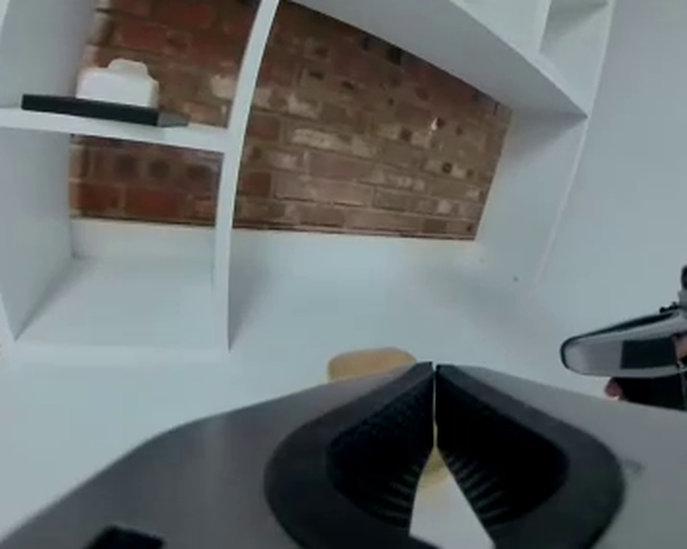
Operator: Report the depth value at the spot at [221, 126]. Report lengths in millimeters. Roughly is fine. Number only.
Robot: 537
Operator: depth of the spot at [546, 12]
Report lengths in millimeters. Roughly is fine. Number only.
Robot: 307
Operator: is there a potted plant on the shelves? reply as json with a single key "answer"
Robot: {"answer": "no"}
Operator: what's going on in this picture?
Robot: a gripper with dark ribbed fingers is over a white surface with a tan object on it, in front of white shelving and a brick wall, with part of another device at the right.
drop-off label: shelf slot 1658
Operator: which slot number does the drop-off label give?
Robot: slot 1658
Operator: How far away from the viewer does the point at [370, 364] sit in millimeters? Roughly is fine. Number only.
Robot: 377
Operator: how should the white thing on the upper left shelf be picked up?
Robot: grip it gently by its sides and lift it straight up, clear of the dark flat thing under it.
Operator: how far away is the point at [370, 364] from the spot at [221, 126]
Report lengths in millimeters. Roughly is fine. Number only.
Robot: 510
